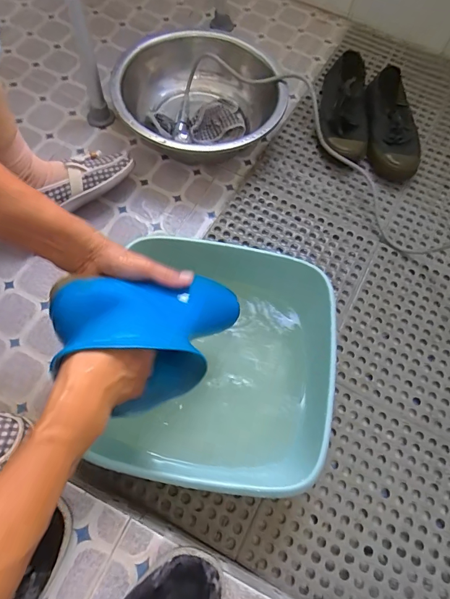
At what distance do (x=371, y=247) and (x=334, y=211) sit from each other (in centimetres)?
10.0

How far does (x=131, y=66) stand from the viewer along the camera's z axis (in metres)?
0.825

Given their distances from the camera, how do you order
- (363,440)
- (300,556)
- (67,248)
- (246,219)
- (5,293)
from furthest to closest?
(246,219) → (5,293) → (363,440) → (300,556) → (67,248)

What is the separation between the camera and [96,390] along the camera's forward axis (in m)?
0.304

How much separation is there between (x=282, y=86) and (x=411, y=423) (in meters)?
0.658

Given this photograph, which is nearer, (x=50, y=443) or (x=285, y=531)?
(x=50, y=443)

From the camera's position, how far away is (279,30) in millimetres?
1035

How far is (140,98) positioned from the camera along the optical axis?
83.8 cm

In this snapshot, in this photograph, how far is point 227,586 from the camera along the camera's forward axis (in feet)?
1.341

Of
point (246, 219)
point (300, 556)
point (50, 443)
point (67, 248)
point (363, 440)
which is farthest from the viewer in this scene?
point (246, 219)

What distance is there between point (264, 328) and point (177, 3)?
0.923 metres

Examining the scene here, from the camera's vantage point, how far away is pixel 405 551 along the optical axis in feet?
1.694

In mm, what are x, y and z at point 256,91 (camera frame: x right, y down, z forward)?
(63, -422, 798)

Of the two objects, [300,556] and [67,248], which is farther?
[300,556]

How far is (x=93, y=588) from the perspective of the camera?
39.7 centimetres

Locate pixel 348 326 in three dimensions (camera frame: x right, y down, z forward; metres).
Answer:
(0.209, 0.046, 0.653)

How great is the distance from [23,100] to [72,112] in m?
0.130

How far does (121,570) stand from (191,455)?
0.491 feet

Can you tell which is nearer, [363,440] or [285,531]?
[285,531]

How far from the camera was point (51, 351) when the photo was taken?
611mm

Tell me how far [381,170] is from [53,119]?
70.0cm

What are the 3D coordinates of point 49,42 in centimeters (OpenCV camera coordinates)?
(-41.1, -60.0, 91.1)

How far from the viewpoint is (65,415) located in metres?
0.283
